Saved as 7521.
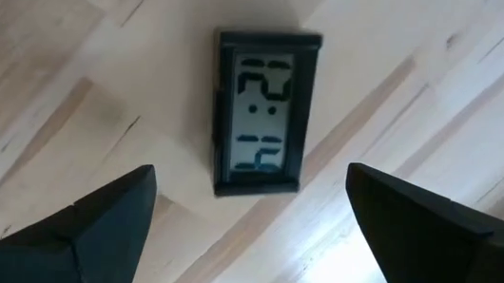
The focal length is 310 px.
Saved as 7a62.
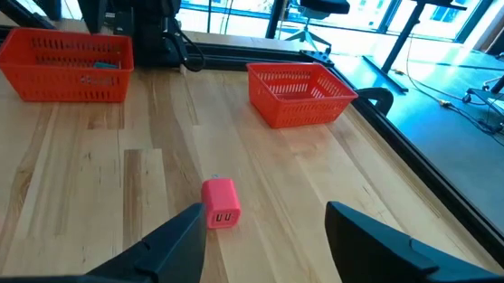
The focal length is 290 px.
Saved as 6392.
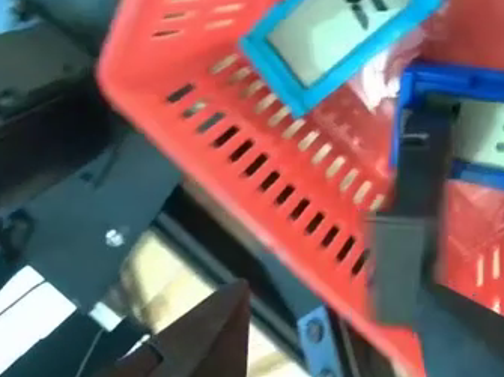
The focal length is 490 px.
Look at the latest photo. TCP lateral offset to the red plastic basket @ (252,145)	2 centimetres left
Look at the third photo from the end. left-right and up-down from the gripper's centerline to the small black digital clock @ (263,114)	0 centimetres right, 2 centimetres up
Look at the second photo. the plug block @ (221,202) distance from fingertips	18 centimetres
